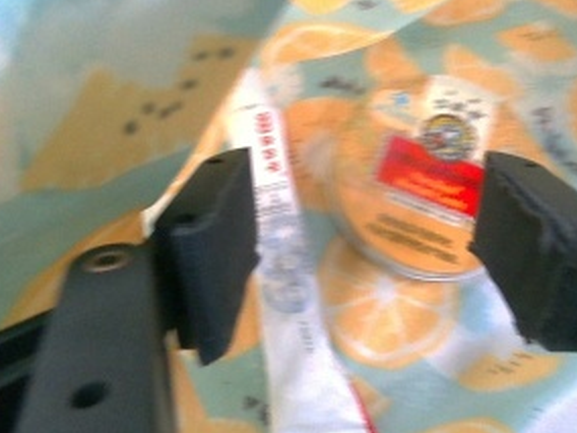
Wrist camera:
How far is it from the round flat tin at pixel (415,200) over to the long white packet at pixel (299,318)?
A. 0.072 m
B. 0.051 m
B.
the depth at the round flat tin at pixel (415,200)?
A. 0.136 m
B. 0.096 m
A.
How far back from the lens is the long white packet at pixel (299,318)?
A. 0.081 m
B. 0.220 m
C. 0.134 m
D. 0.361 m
C.
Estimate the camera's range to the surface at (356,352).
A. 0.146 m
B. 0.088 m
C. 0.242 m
A.
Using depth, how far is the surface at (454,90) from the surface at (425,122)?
0.017 m.
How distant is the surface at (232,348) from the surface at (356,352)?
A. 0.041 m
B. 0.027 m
A.
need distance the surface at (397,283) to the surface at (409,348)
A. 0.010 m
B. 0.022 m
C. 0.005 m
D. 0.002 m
B.
